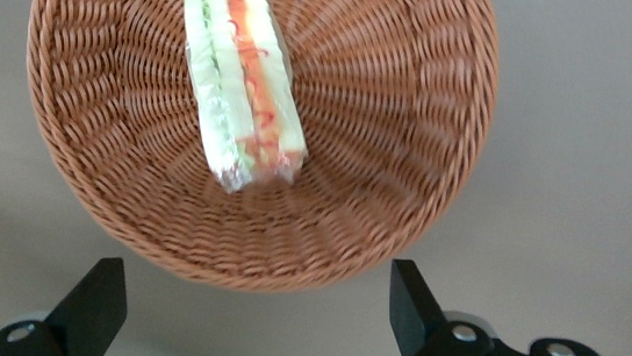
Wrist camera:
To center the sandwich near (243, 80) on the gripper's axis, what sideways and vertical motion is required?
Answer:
left: 0.014m, then up: 0.061m
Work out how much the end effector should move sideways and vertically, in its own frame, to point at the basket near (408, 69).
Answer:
right: 0.093m, then up: 0.062m
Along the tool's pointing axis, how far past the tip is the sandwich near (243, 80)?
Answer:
0.080m
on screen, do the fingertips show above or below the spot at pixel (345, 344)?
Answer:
above
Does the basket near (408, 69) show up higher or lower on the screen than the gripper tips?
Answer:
higher
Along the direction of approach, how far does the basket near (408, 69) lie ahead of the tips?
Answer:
0.164m
